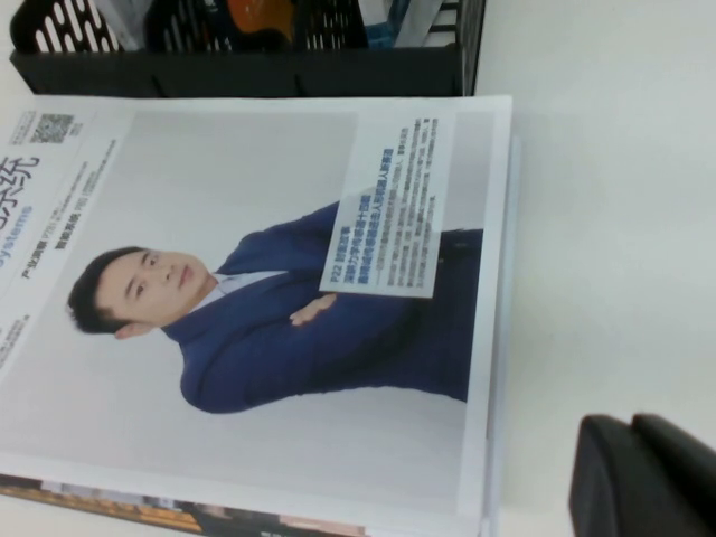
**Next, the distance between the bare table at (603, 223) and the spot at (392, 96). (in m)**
It comes to 0.130 meters.

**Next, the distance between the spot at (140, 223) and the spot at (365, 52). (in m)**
It comes to 0.138 meters.

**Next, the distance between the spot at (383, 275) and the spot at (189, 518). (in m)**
It comes to 0.125 meters.

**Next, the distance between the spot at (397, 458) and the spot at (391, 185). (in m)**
It comes to 0.132 meters.

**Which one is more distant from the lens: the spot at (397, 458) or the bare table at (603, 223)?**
The bare table at (603, 223), by depth.

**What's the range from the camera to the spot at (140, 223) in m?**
I'd estimate 0.334 meters.

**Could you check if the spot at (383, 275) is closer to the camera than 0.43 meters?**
Yes.

